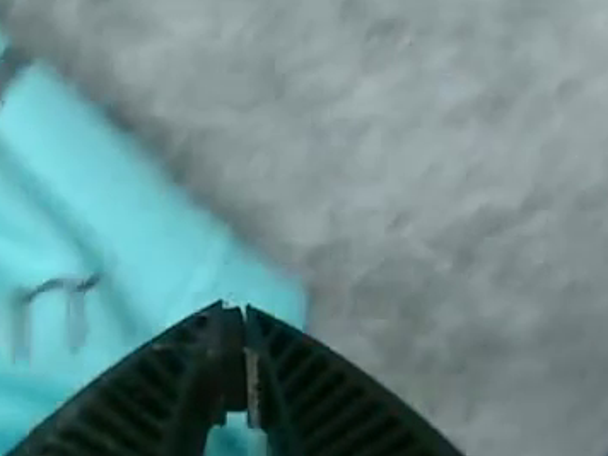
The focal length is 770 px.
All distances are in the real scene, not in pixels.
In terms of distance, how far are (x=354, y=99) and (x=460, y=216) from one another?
0.03m

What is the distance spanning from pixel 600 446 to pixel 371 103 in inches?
3.69

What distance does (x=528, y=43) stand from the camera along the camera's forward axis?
0.475 ft

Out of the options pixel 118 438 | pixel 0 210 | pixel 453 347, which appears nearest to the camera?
pixel 118 438

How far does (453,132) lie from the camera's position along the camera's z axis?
14.9cm

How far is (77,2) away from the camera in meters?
0.14

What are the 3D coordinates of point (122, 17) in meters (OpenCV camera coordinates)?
(-0.032, -0.037, 0.138)

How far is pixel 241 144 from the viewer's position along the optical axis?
0.15 m

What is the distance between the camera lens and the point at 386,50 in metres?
0.14

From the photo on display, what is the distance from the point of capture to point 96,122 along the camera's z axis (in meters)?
0.14

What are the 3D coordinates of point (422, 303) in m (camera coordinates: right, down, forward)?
(0.024, 0.015, 0.160)

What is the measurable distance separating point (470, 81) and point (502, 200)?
0.98 inches

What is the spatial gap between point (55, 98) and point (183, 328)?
0.151 feet

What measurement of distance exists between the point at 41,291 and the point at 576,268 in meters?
0.10

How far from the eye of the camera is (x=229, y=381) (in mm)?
124

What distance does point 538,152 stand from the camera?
5.97 inches

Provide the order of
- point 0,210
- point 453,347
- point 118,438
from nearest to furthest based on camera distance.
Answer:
point 118,438, point 0,210, point 453,347

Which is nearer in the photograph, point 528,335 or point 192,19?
point 192,19

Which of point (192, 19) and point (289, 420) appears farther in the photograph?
point (192, 19)

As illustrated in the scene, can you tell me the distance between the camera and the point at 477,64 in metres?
0.14

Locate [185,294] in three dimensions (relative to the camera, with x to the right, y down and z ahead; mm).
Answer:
(-22, 12, 141)

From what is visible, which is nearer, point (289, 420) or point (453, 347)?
point (289, 420)
